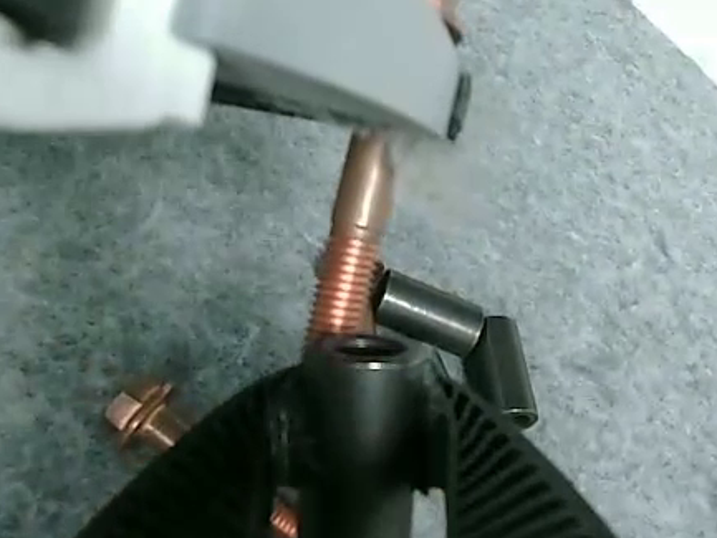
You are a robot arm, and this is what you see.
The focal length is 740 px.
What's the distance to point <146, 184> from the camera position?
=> 0.228 metres.
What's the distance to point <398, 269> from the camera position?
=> 0.246 metres.
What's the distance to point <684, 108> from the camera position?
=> 0.388 metres.
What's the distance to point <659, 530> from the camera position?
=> 0.225 metres.
